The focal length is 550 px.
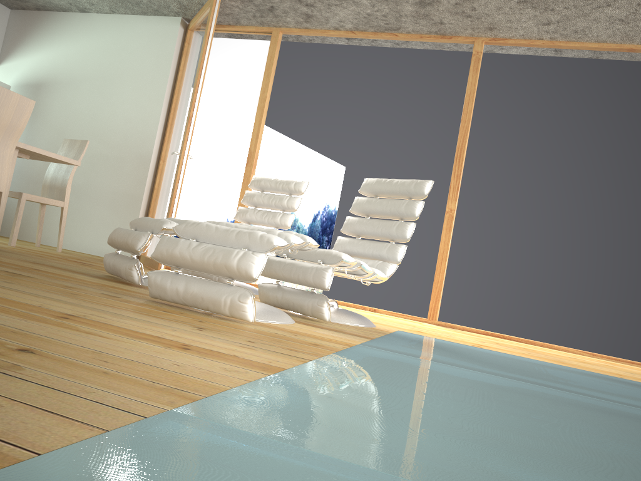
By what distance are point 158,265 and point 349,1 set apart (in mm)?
2662

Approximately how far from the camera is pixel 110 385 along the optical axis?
103cm

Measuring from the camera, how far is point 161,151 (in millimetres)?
5429

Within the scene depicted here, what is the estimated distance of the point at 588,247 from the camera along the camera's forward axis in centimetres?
428

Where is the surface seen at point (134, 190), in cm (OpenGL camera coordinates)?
(-179, 32, -536)

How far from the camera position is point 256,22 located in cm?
526

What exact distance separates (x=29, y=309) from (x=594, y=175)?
13.4ft

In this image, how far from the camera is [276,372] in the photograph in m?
1.44

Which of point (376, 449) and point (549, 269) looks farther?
point (549, 269)

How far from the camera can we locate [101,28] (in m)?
5.73

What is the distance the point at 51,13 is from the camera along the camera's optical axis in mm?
5949

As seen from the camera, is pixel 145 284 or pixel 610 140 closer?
pixel 145 284

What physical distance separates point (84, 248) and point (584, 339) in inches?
179

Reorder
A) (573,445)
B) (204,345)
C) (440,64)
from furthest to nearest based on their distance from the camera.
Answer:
1. (440,64)
2. (204,345)
3. (573,445)

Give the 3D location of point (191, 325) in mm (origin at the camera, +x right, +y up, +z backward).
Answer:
(-458, -362, -1966)

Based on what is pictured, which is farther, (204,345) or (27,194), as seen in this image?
(27,194)

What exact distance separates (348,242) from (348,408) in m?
2.46

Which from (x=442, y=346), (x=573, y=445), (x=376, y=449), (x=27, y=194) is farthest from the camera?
(x=27, y=194)

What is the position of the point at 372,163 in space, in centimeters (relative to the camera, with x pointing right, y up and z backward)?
(46, 53, -486)

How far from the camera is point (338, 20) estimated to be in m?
4.89

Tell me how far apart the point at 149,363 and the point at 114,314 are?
0.71 meters

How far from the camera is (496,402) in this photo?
159cm

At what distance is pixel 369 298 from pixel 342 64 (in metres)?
2.13
